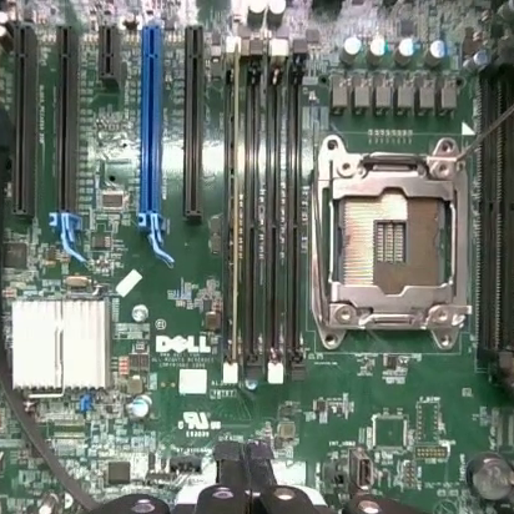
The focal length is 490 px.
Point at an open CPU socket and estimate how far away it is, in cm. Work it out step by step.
Location: (389, 237)
Opposite edges: (389, 154), (389, 329)
Span in the image = 329 - 154 = 175 px
Actual span ~ 8.4 cm
Distance = focal length * actual span / span in the image = 490 * 8.4 / 175 = 23.5 cm
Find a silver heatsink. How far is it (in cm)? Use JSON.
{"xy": [63, 343], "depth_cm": 23.3}
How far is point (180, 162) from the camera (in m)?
0.240
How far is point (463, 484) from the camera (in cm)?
24.1
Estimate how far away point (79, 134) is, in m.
0.240
